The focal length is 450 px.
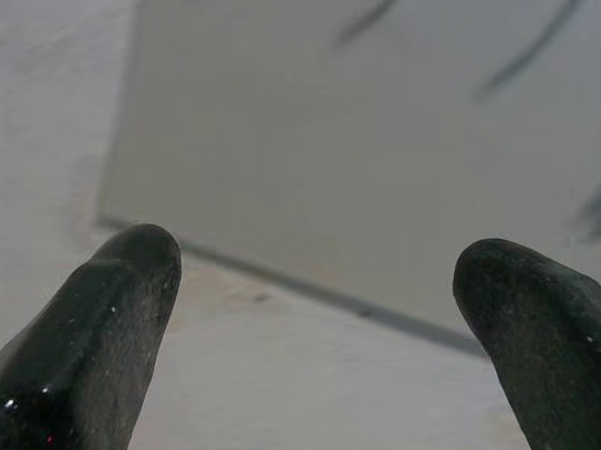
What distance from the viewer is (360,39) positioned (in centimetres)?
19.6

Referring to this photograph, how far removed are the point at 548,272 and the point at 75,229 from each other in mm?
232

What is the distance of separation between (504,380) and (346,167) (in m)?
0.143

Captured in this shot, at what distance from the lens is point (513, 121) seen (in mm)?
204

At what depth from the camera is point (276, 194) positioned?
22.5 cm

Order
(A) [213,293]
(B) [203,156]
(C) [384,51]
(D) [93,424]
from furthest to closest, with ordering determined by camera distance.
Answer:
(A) [213,293], (B) [203,156], (C) [384,51], (D) [93,424]

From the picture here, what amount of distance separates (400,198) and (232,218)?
0.084m

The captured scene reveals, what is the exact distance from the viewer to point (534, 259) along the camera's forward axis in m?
0.084

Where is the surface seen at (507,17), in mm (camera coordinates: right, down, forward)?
(88, -88, 189)

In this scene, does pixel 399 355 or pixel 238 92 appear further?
pixel 399 355

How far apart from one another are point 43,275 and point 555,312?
0.857ft

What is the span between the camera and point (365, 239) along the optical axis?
0.756 ft

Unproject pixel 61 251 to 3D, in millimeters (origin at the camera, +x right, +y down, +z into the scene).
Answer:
(-133, 15, 248)

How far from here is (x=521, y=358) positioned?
8.1 cm

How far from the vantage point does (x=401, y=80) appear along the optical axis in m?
0.201

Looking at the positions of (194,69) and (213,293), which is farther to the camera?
(213,293)

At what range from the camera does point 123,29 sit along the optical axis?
20.3 cm

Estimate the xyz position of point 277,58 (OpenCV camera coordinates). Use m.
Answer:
(-0.010, -0.075, 0.201)

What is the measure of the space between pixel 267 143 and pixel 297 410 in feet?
0.544

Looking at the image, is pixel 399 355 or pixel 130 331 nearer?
pixel 130 331

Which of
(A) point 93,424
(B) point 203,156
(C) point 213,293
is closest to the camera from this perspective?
(A) point 93,424

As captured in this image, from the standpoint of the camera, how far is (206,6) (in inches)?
7.71

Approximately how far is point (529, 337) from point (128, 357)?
67 millimetres
